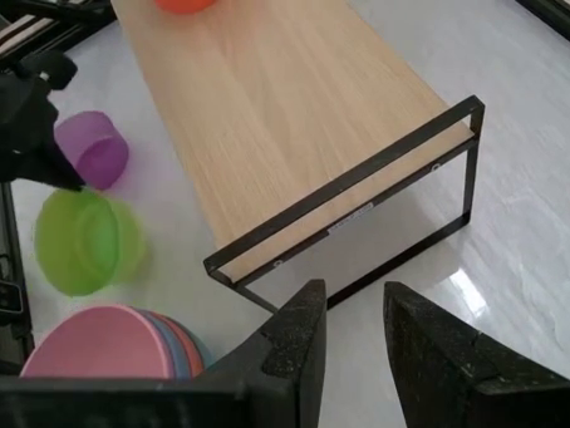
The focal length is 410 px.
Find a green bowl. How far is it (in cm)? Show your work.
Pixel: (89, 236)
Opposite edges: (90, 191), (90, 293)
Apparent size = 293 − 191 = 102 px
Actual size ≈ 12.1 cm
Distance = focal length × actual size / apparent size = 410 × 12.1 / 102 = 48.6 cm
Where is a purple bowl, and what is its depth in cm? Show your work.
Pixel: (92, 143)
Opposite edges: (73, 116), (116, 179)
Apparent size = √((116 − 73)² + (179 − 116)²) = 76 px
Actual size ≈ 10.9 cm
Distance = focal length × actual size / apparent size = 410 × 10.9 / 76 = 58.8 cm
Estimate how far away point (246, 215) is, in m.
0.291
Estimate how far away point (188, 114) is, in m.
0.353
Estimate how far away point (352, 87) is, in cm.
32.2
